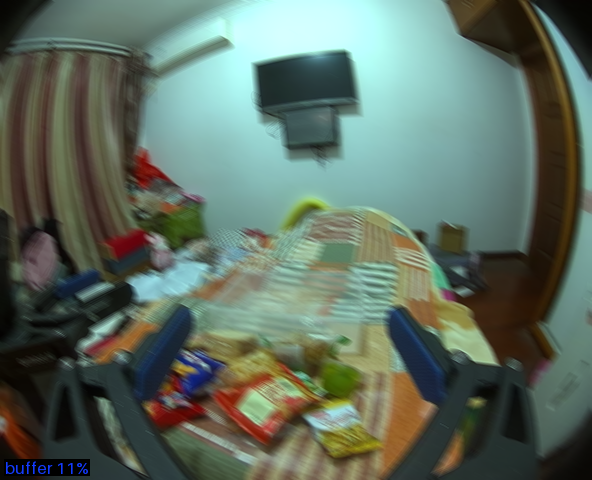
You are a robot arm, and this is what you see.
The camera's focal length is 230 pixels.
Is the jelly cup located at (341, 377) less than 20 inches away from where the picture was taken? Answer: Yes
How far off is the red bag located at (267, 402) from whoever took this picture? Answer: 7 inches
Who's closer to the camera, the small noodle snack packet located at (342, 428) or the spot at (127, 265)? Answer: The small noodle snack packet located at (342, 428)
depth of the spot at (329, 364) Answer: 10 inches
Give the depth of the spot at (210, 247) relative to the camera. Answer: 50 inches
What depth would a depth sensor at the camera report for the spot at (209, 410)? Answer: 9 inches
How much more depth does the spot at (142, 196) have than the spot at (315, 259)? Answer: 42 inches
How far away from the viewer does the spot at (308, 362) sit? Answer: 11 inches
